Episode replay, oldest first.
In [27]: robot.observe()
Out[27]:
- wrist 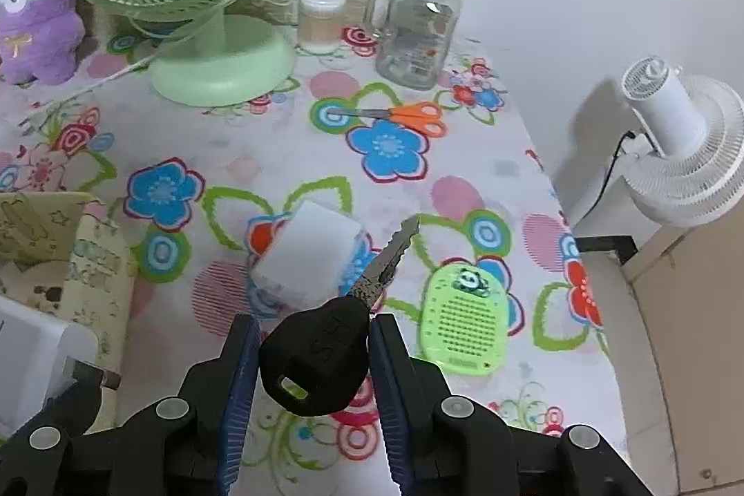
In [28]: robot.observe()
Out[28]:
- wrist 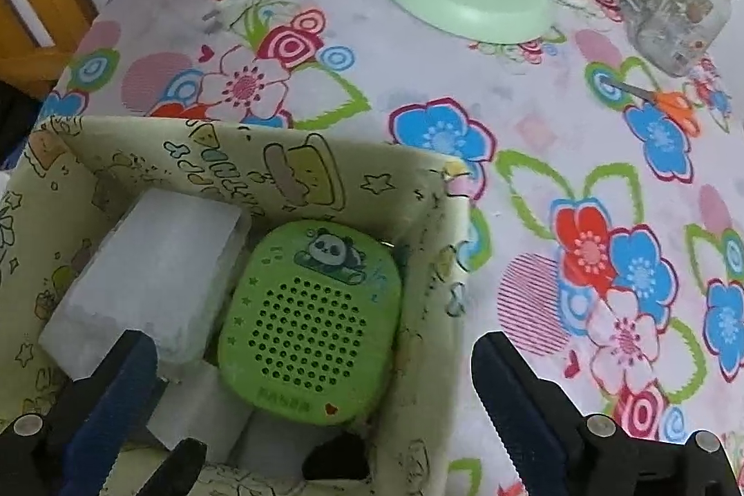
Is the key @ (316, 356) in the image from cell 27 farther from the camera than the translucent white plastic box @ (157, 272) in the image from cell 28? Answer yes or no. no
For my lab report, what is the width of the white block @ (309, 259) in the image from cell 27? approx. 5.7cm
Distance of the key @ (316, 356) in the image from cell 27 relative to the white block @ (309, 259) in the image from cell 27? approx. 19.1cm
